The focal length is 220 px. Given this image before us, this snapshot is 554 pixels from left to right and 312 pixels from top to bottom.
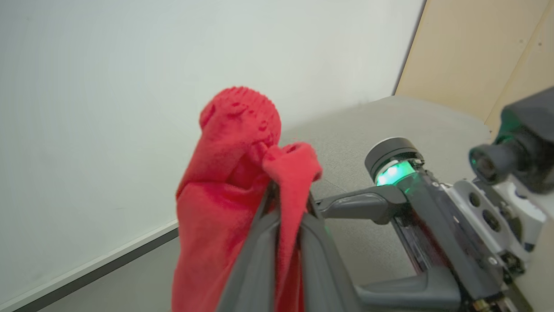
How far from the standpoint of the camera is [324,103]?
108.1cm

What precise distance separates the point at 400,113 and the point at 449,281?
3.153 ft

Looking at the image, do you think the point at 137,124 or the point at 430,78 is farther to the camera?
the point at 430,78

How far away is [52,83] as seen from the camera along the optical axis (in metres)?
0.390

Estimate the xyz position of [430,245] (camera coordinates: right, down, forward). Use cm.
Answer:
(8.9, 5.2, 12.1)

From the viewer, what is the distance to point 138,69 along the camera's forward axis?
0.483 meters

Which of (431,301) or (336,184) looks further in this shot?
(336,184)

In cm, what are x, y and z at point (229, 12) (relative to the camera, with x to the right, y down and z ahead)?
(-12.2, -36.9, 58.4)

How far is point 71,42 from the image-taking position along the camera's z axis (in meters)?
0.390

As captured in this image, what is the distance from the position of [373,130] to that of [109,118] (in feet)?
2.435

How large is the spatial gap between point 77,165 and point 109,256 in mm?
281

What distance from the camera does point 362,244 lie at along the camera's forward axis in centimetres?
45.3

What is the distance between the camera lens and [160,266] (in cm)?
65.5

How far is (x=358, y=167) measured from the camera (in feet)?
1.845

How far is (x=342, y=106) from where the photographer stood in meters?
1.226

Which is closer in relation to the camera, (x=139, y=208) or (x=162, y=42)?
(x=162, y=42)

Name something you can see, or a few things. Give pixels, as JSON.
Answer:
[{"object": "cloth", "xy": [286, 207]}]

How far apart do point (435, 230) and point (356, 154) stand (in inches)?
19.92
